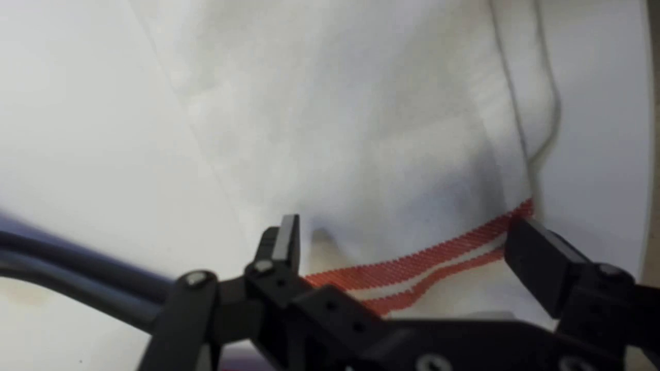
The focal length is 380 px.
The z-distance from the camera to point 580,145 is 5.7 inches.
Relative to the camera, point 230,341 sits at a depth of 4.5 inches.
The distance between the lens and point 183,319 is 3.6 inches.
